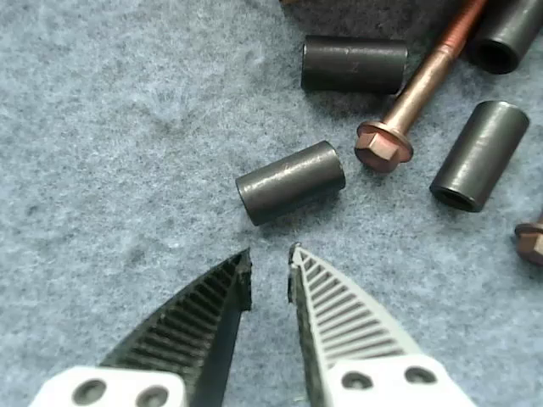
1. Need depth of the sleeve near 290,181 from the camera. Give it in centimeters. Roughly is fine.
12
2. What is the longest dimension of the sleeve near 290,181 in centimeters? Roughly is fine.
3
